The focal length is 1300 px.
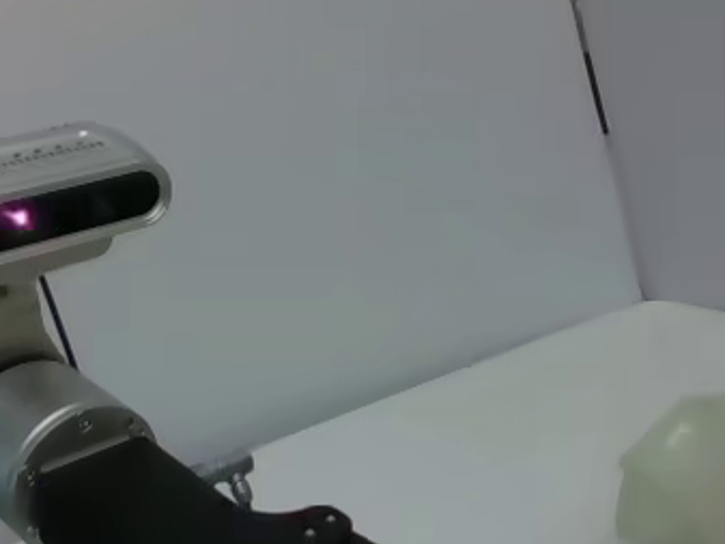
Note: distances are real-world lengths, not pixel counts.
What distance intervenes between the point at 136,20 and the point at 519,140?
27.8cm

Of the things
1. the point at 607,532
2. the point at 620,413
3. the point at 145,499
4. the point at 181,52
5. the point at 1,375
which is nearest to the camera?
the point at 145,499

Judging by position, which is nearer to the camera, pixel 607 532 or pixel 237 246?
pixel 607 532

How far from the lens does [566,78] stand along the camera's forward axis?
93.2cm

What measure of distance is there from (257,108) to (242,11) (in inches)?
2.50

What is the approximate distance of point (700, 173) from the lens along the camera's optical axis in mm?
852

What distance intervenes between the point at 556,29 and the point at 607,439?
334 millimetres

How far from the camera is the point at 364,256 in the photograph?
0.916 meters

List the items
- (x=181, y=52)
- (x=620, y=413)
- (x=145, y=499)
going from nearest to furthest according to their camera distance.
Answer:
(x=145, y=499)
(x=620, y=413)
(x=181, y=52)

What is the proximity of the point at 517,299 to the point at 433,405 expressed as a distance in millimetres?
122

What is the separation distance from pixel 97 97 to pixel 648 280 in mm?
414

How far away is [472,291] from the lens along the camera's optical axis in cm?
93.9

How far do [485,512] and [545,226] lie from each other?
327 mm

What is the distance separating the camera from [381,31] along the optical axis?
2.940 feet

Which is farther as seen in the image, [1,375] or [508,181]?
[508,181]

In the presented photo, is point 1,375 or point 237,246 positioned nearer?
point 1,375

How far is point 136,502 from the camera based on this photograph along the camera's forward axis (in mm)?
395

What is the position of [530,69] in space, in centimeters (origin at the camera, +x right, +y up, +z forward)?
(11.8, 14.2, 92.5)

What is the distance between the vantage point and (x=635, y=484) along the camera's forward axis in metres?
0.517

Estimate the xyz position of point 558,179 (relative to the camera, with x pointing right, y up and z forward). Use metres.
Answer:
(0.140, 0.066, 0.941)

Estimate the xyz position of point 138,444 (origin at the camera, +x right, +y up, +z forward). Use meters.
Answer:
(-0.073, -0.056, 0.422)

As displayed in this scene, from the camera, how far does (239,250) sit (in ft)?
2.935

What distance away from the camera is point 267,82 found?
34.73 inches
